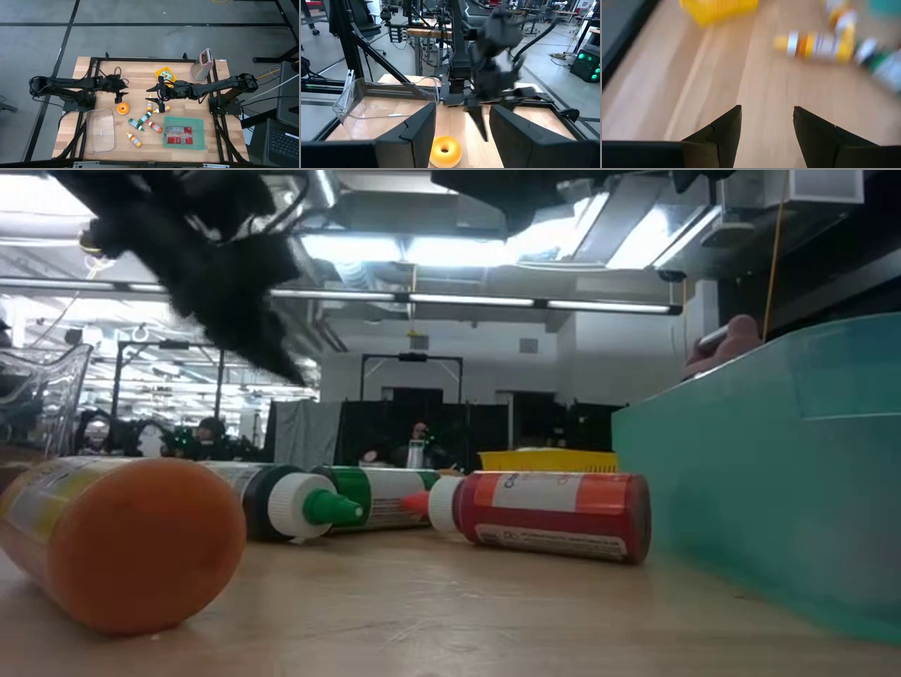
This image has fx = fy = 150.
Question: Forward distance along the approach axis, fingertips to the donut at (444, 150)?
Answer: 8.0 in

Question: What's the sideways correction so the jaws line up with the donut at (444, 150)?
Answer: 1.0 in left

